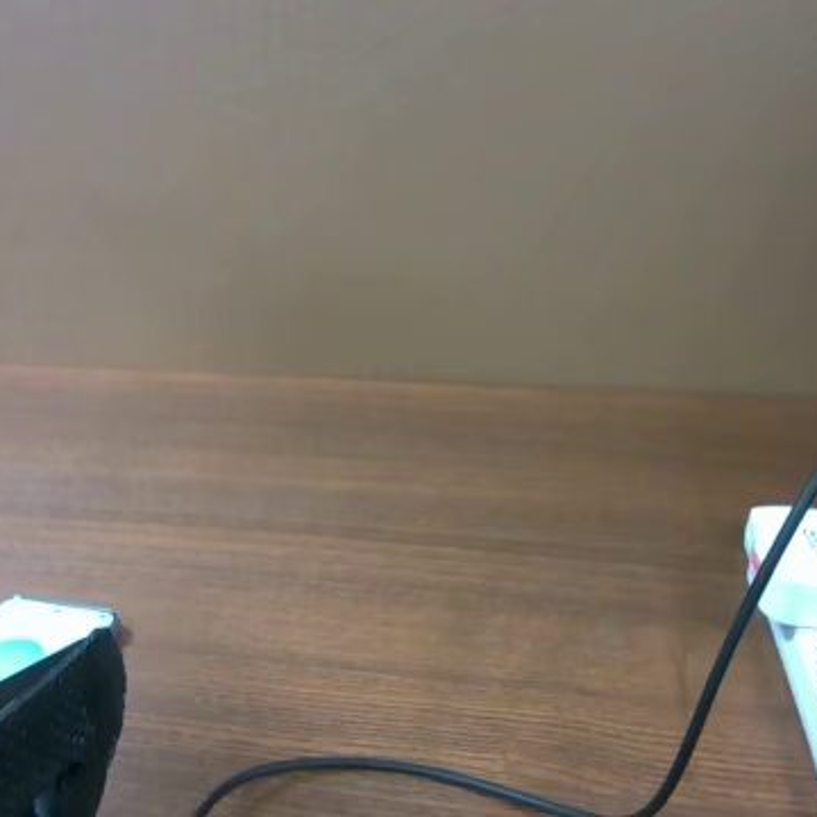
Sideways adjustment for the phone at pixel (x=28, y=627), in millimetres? 221 to the left
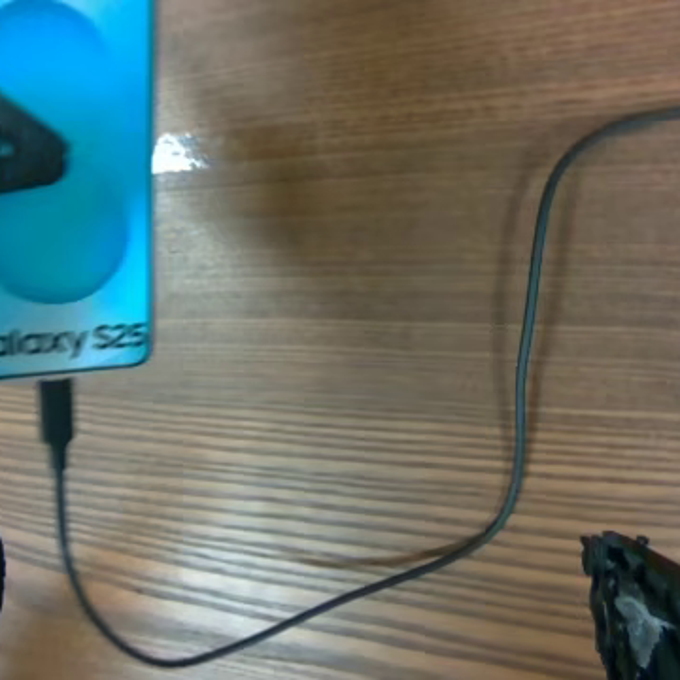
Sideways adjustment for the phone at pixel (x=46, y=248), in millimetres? 83 to the left
